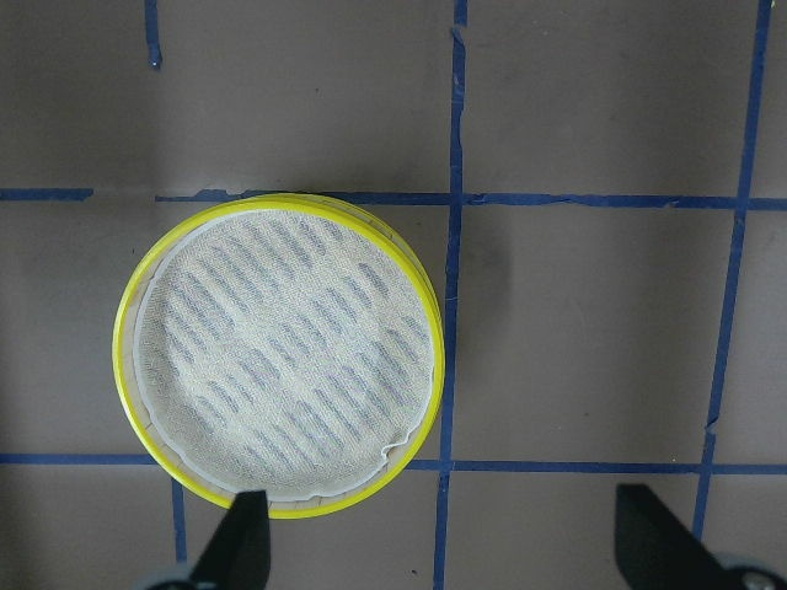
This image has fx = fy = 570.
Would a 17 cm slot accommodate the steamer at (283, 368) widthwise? No.
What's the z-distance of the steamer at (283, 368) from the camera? 40.9 cm.
